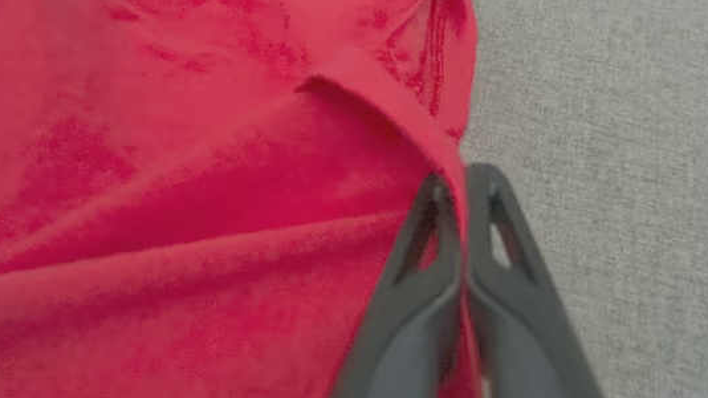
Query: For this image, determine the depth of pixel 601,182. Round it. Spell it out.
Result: Eighteen centimetres.
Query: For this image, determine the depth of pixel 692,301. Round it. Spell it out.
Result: Sixteen centimetres.
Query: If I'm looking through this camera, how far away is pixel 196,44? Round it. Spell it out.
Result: Twenty centimetres.
